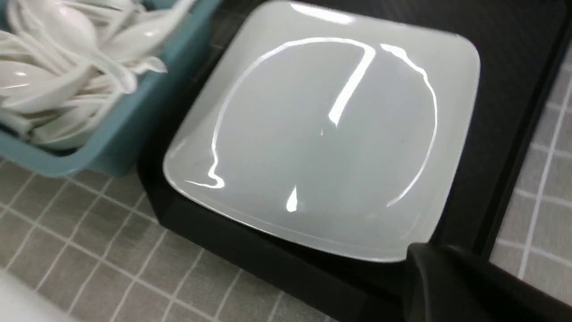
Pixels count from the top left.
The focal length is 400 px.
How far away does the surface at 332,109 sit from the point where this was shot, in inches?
Roughly 15 inches.

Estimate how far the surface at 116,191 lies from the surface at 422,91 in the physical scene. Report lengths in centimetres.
Estimated: 31 centimetres.

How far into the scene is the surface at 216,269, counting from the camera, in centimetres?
34 centimetres or so.

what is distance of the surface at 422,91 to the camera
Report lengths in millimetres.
That's 388 millimetres.

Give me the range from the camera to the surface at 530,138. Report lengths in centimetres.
Estimated at 35 centimetres.

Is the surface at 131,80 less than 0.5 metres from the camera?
Yes.

